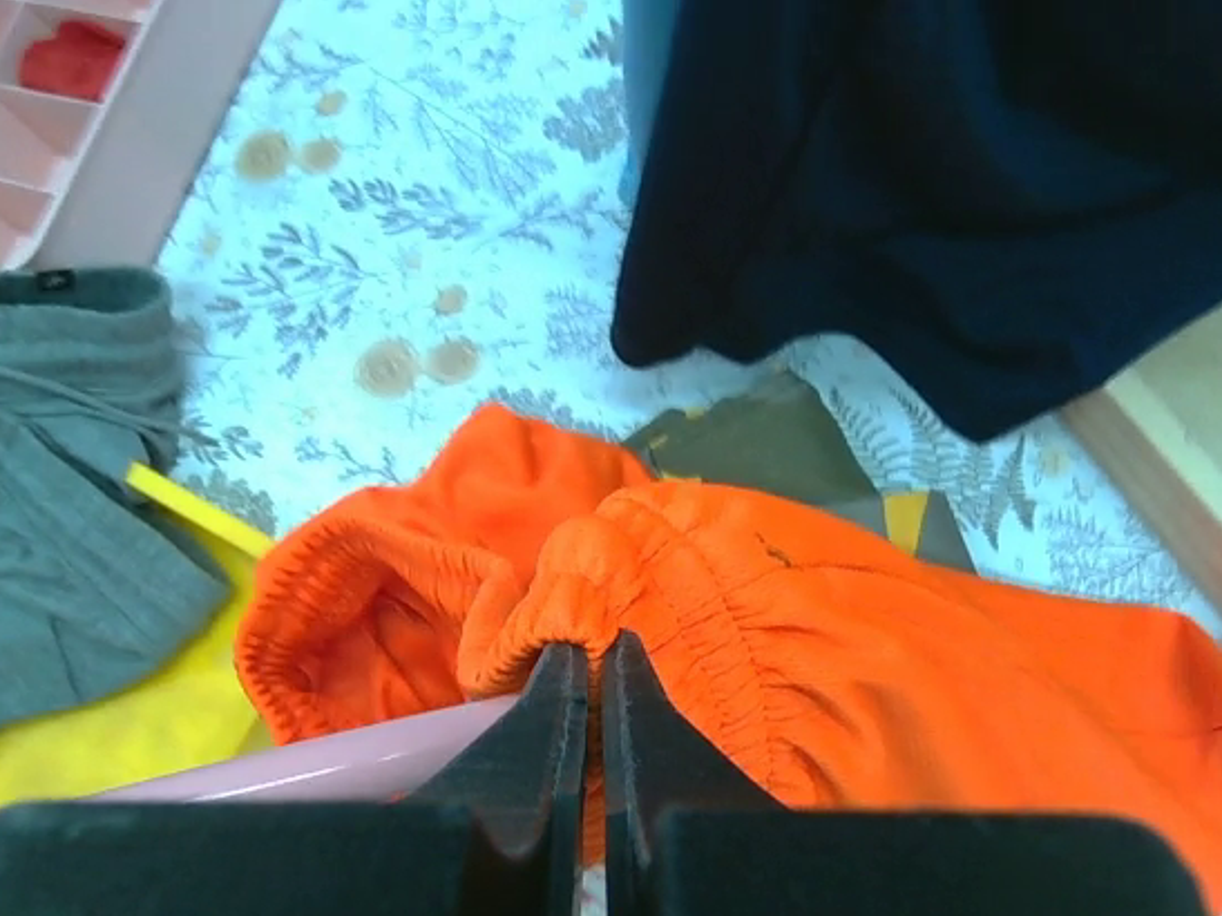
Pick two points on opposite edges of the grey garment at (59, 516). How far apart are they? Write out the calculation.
Actual size ≈ 23.5 cm
Opposite edges: (59, 273), (59, 709)
Apparent size = 709 - 273 = 436 px
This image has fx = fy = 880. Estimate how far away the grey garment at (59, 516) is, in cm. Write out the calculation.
Depth = focal length · actual size / apparent size = 880 · 23.5 / 436 = 47.4 cm
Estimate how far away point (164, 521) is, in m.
0.475
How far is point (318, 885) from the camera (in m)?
0.032
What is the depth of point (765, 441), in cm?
41.3
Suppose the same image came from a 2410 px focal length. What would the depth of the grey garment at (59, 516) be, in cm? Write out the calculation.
Depth = focal length · actual size / apparent size = 2410 · 23.5 / 436 = 129.9 cm
